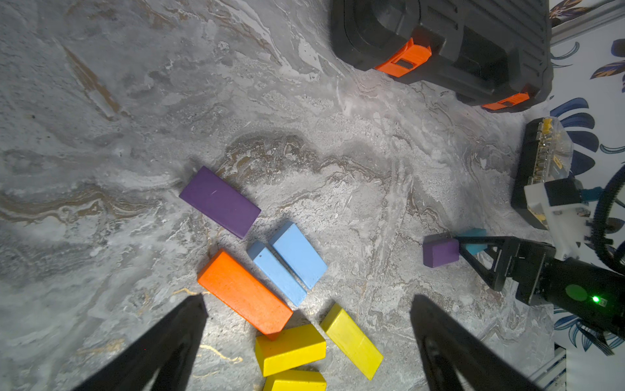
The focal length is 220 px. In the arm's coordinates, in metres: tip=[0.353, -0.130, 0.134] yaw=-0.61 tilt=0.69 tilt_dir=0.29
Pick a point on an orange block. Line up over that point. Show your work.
Orange block: pixel (224, 277)
Where the gripper would land: (255, 257)
Offset right in the image ≈ -0.022 m
Offset up in the image ≈ -0.016 m
Image right, in the arm's axes = (cos(yaw), sin(yaw)) = (cos(-0.61), sin(-0.61)) = (0.820, -0.573)
Image up, in the arm's axes = (-sin(yaw), cos(yaw)) = (0.573, 0.820)
Move = offset right · image right + offset up · image up = -0.022 · (0.820, -0.573) + (-0.016) · (0.573, 0.820) = (-0.027, -0.001) m
Target = tip + move = (0.353, -0.130) + (-0.027, -0.001) = (0.326, -0.131) m
Distance to move = √((-0.027)² + (-0.001)²) = 0.027 m
Lined up before the move (within 0.02 m)? 0.027 ≥ 0.02, so no
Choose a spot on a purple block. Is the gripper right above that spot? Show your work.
Purple block: pixel (209, 194)
Where the gripper would land: (255, 257)
Offset right in the image ≈ -0.035 m
Offset up in the image ≈ 0.048 m
Image right, in the arm's axes = (cos(yaw), sin(yaw)) = (cos(-0.61), sin(-0.61)) = (0.820, -0.573)
Image up, in the arm's axes = (-sin(yaw), cos(yaw)) = (0.573, 0.820)
Move = offset right · image right + offset up · image up = -0.035 · (0.820, -0.573) + 0.048 · (0.573, 0.820) = (-0.001, 0.059) m
Target = tip + move = (0.353, -0.130) + (-0.001, 0.059) = (0.352, -0.071) m
Distance to move = √((-0.001)² + 0.059²) = 0.059 m
Lined up (within 0.02 m)? 0.059 ≥ 0.02, so no
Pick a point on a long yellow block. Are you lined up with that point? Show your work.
Long yellow block: pixel (339, 326)
Where the gripper would land: (255, 257)
Offset right in the image ≈ 0.094 m
Offset up in the image ≈ -0.082 m
Image right, in the arm's axes = (cos(yaw), sin(yaw)) = (cos(-0.61), sin(-0.61)) = (0.820, -0.573)
Image up, in the arm's axes = (-sin(yaw), cos(yaw)) = (0.573, 0.820)
Move = offset right · image right + offset up · image up = 0.094 · (0.820, -0.573) + (-0.082) · (0.573, 0.820) = (0.030, -0.121) m
Target = tip + move = (0.353, -0.130) + (0.030, -0.121) = (0.383, -0.251) m
Distance to move = √(0.030² + (-0.121)²) = 0.125 m
Lined up (within 0.02 m)? 0.125 ≥ 0.02, so no
